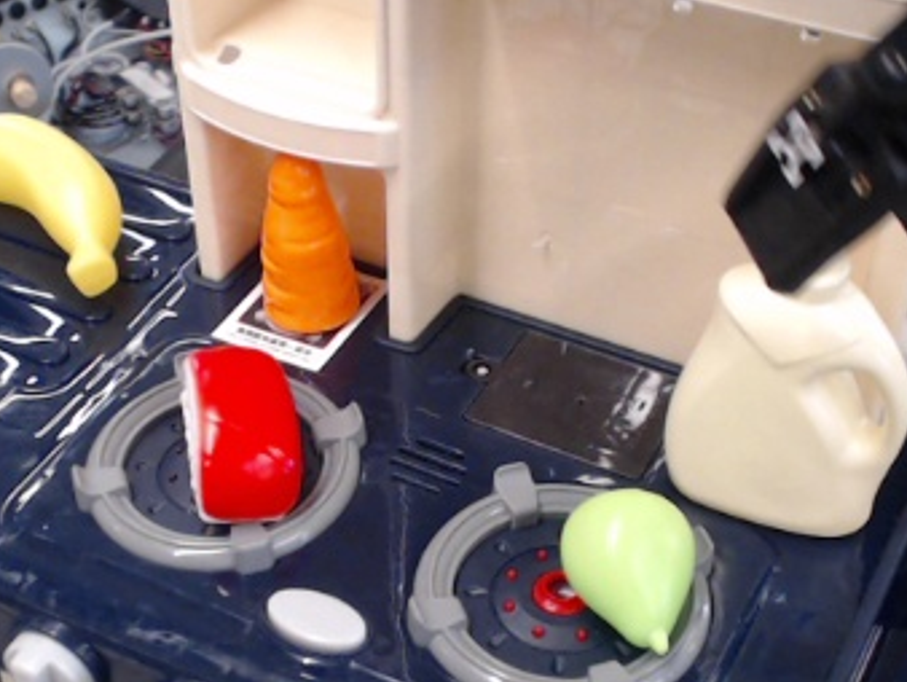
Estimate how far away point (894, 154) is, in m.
0.312
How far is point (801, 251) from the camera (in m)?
0.338
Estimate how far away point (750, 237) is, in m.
0.358
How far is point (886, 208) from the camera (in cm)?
32.5
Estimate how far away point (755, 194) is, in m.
0.353
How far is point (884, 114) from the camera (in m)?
0.310
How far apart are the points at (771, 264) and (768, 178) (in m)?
0.018
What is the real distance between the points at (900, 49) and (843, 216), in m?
0.035
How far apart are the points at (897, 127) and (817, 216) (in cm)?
3.3
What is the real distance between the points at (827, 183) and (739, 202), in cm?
3.2
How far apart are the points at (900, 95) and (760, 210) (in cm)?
5.9
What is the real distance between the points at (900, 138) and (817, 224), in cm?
2.5
